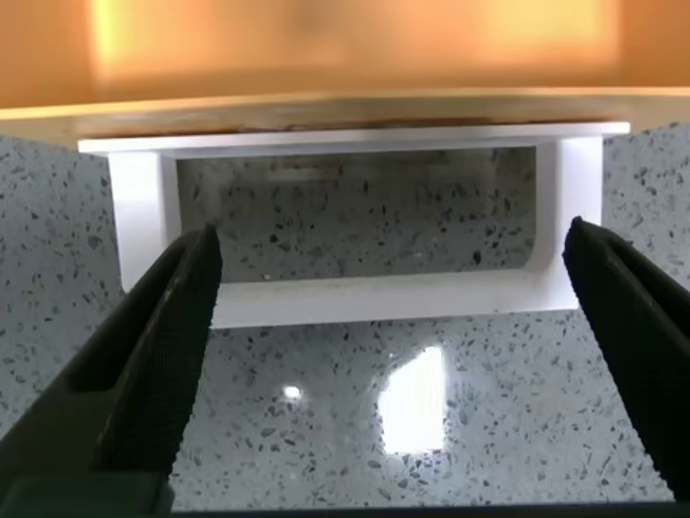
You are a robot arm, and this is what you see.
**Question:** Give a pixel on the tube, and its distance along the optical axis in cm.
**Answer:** no tube in this image

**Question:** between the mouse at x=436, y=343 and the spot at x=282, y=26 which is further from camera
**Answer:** no mouse in this image

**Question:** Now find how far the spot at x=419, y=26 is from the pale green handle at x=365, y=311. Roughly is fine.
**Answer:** not found

